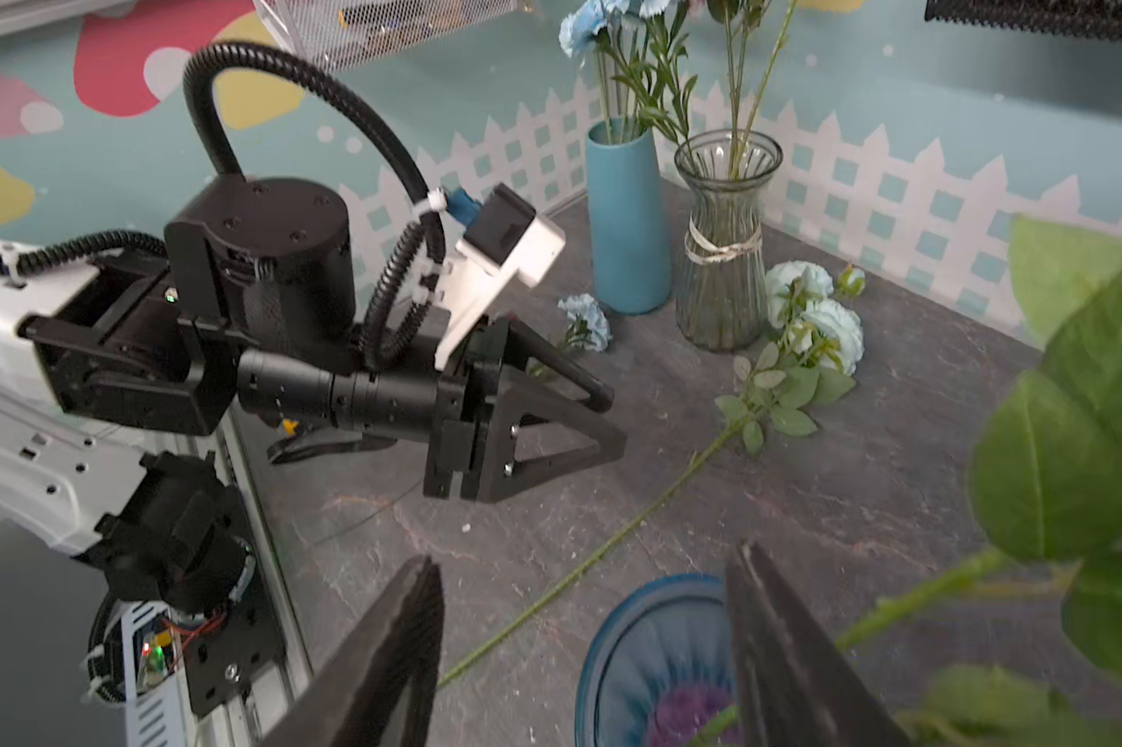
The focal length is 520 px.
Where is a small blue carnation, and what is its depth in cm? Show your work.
Pixel: (586, 318)
Endpoints: (582, 293), (589, 350)
Size in pixels = sqrt((589 - 582)^2 + (350 - 293)^2) = 57 px
Physical size ≈ 6.9 cm
Depth = focal length * physical size / size in pixels = 520 * 6.9 / 57 = 62.9 cm
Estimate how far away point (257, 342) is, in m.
0.258
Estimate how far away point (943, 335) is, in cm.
58.7
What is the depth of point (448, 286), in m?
0.276
